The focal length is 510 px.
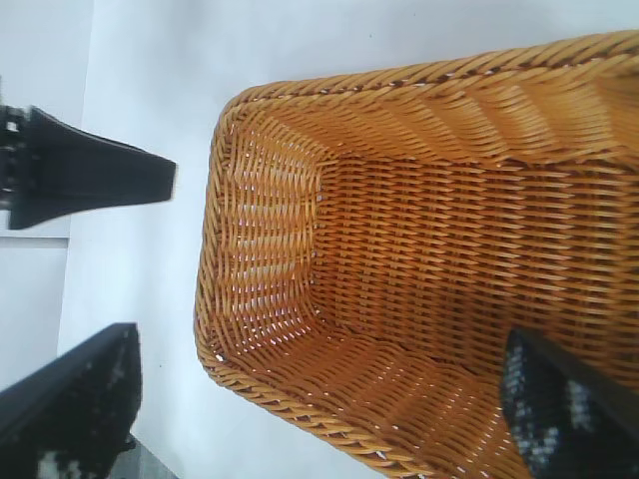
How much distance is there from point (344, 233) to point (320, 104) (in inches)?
4.16

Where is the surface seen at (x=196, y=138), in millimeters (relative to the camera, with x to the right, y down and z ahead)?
(-121, -86, 491)

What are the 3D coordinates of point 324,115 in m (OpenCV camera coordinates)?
(0.001, -0.065, 0.296)

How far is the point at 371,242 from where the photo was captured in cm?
34.0

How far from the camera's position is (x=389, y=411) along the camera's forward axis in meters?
0.266

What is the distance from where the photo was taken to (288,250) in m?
0.371

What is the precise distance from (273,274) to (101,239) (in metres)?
0.331

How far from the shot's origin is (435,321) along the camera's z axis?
30.8 centimetres

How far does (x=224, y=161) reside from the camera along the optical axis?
0.324 meters

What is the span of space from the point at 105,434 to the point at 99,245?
1.817 feet

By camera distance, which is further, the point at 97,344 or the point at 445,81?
the point at 445,81

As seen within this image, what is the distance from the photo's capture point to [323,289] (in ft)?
1.205

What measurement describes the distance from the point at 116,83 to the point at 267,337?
1.344 feet

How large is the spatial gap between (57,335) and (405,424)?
1.922ft

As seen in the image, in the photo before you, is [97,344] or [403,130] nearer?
[97,344]

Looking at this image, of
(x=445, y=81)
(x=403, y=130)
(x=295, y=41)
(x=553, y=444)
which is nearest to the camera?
(x=553, y=444)

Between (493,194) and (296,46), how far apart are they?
8.25 inches

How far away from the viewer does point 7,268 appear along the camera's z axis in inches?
25.18

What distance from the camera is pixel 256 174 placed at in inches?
13.44

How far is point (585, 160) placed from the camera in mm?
256

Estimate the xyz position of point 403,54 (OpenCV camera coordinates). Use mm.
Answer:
(53, -114, 338)

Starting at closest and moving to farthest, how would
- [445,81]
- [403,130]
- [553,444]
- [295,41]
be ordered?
[553,444] → [445,81] → [403,130] → [295,41]
